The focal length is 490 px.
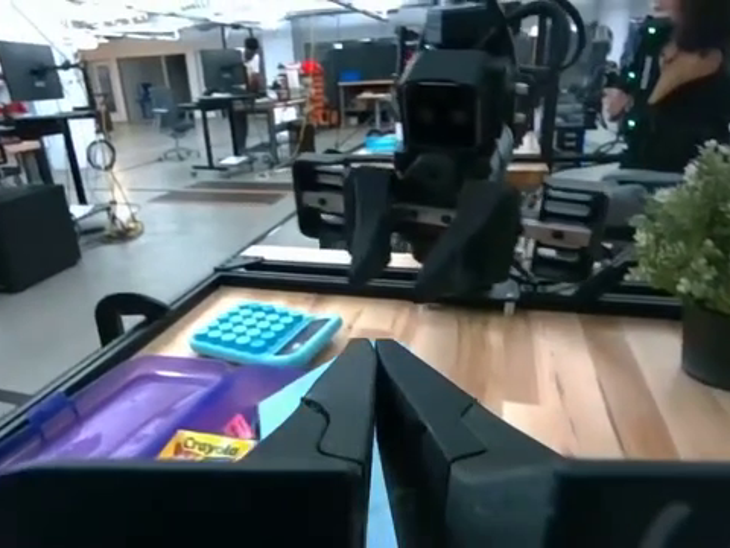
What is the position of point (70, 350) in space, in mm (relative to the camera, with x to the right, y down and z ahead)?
(-1445, 376, 2317)

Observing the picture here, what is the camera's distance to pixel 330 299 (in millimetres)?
701

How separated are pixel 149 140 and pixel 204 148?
25.34 inches

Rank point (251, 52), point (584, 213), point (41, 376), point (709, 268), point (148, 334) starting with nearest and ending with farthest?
point (584, 213) < point (709, 268) < point (148, 334) < point (41, 376) < point (251, 52)

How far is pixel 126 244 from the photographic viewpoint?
3.837 m

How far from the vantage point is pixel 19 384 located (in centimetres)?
206.1

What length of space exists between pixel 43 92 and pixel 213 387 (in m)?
4.274

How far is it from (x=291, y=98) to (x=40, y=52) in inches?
95.47

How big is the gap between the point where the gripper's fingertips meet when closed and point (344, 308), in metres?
0.560

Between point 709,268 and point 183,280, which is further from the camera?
point 183,280

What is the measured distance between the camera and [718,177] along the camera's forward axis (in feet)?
1.374

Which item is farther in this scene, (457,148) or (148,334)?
(148,334)

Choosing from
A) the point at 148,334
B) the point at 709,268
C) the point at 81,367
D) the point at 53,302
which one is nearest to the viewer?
the point at 709,268

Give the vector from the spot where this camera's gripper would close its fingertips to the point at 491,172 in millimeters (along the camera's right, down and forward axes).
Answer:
(68, -78, 177)

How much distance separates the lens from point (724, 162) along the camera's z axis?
1.391ft

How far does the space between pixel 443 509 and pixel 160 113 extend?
6.199 m

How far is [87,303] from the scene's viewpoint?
2.822 m

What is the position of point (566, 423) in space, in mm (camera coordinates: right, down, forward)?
(176, 132, 441)

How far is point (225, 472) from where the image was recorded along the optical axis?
1.33 inches

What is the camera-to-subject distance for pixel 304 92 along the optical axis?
531.4cm

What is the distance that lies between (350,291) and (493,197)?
0.454 m

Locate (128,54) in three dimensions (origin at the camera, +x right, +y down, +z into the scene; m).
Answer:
(-2.587, -2.402, 5.216)

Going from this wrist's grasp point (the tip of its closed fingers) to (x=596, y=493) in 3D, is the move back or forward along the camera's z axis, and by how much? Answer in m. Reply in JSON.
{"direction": "back", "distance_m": 0.074}

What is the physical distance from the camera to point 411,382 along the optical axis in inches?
3.18

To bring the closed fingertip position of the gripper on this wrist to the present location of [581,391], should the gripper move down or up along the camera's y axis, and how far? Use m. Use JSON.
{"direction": "down", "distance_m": 0.094}

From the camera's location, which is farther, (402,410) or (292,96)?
(292,96)

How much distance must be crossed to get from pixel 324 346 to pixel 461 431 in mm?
518
